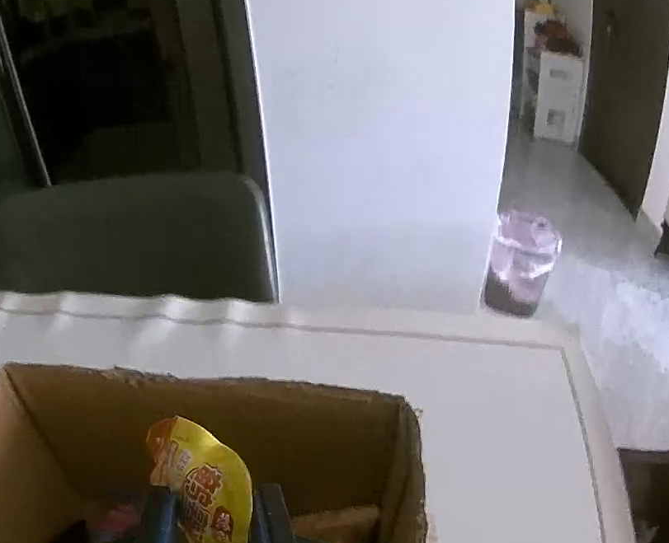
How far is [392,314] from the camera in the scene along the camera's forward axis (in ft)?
1.706

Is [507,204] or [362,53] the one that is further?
[507,204]

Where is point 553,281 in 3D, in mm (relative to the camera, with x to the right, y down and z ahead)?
(861, 6, 1867)

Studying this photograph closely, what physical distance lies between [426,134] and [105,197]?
84.5cm

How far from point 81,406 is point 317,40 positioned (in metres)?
1.018

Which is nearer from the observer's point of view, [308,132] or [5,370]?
[5,370]

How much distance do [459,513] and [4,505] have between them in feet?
1.021

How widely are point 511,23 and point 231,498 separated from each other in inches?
46.57

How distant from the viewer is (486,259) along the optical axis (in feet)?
4.541

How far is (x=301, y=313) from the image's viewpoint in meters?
0.520

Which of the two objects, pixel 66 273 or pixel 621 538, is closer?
pixel 621 538

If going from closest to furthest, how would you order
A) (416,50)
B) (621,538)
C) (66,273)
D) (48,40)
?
1. (621,538)
2. (66,273)
3. (416,50)
4. (48,40)

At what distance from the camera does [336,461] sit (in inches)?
10.42

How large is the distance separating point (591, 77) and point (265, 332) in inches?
124.32

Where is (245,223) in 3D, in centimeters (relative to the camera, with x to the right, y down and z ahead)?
(-9.4, -5.2, 53.9)

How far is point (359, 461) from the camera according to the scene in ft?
0.859

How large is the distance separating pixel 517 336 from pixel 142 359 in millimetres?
377

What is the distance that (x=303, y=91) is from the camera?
114.0cm

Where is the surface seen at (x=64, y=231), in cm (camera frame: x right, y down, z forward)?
(-31.6, -5.8, 54.6)

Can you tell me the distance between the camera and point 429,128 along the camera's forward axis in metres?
1.181

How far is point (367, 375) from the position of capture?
0.452m

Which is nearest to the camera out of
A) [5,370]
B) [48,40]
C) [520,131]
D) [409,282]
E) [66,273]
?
[5,370]

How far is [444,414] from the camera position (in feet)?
1.357
